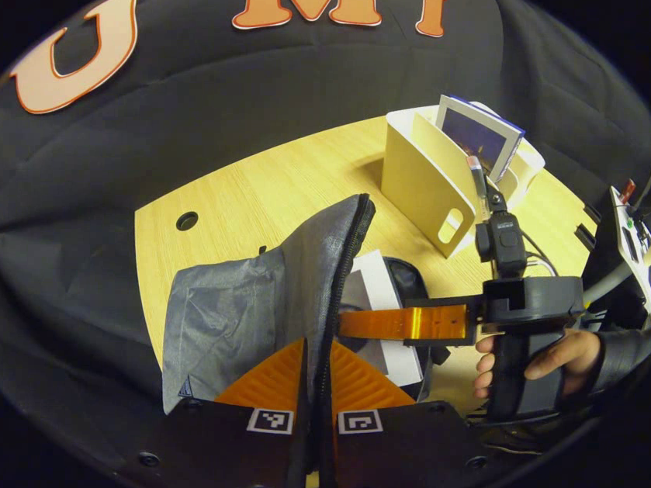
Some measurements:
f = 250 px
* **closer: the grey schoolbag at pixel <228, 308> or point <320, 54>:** grey schoolbag at pixel <228, 308>
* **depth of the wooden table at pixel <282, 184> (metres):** 0.532
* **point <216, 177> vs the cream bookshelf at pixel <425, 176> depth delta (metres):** 0.184
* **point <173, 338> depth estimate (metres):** 0.296
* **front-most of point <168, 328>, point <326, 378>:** point <326, 378>
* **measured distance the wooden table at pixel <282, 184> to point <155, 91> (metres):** 0.366
